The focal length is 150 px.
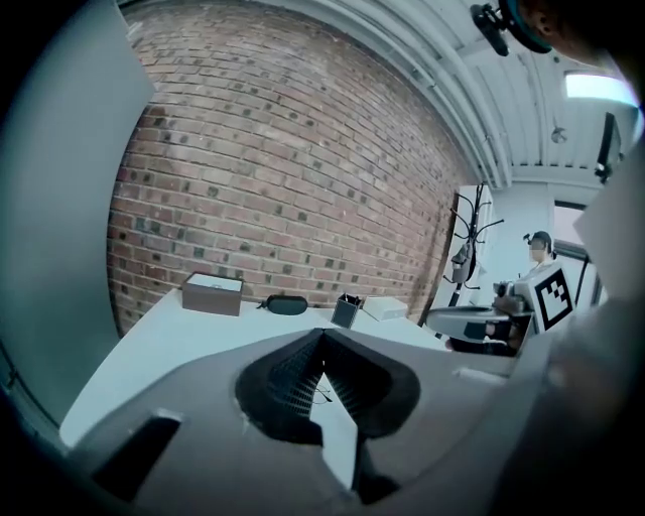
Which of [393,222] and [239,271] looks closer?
[239,271]

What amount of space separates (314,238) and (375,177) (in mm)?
468

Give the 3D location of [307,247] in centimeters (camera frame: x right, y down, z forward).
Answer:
(-6.5, -3.2, 66.5)

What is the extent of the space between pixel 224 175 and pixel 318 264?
0.537 metres

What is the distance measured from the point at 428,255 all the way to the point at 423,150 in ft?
2.703

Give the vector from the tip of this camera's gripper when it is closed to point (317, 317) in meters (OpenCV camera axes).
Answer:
(-0.029, 0.222, 0.522)

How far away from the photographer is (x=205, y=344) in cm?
30.7

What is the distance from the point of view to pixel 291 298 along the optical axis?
59.5 cm

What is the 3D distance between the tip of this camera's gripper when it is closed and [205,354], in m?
0.390

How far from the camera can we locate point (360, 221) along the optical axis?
0.752 m

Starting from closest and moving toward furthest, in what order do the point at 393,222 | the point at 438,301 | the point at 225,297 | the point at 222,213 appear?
the point at 225,297
the point at 222,213
the point at 393,222
the point at 438,301

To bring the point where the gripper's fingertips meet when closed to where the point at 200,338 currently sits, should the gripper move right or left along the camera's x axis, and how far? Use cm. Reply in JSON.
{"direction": "left", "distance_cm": 34.0}

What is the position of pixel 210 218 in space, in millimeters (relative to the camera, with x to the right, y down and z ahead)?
(-415, -135, 481)

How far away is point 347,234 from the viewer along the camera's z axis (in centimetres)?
73.6

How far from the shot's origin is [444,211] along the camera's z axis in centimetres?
112.4

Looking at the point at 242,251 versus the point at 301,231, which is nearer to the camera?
the point at 242,251

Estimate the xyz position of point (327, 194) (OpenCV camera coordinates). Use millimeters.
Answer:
(19, -270, 649)

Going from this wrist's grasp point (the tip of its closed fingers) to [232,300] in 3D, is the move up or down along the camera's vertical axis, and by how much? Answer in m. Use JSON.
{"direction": "down", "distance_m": 0.101}

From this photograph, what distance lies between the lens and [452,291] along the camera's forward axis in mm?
1043

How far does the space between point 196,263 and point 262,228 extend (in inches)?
11.72

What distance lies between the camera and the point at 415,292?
113.2 cm

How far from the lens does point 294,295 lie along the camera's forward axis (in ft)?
2.243

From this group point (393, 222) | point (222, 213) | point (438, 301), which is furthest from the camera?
point (438, 301)

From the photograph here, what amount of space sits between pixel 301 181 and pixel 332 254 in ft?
1.157

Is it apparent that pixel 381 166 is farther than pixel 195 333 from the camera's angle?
Yes

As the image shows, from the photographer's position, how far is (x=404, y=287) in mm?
1039

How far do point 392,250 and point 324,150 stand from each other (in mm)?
680
